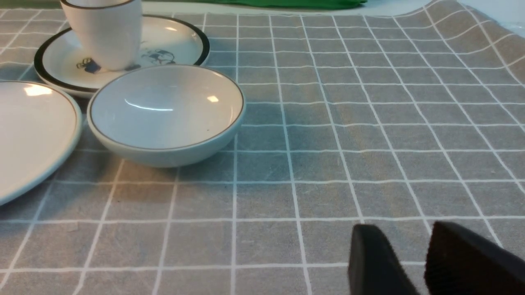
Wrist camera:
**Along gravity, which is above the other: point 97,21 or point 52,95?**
point 97,21

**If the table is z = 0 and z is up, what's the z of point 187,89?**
2.8 centimetres

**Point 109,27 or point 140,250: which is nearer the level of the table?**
point 140,250

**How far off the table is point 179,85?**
3.1 centimetres

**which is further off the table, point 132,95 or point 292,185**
point 132,95

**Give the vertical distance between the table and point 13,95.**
1.6 centimetres

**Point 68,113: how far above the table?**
1.8 centimetres

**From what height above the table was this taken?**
23.1 centimetres

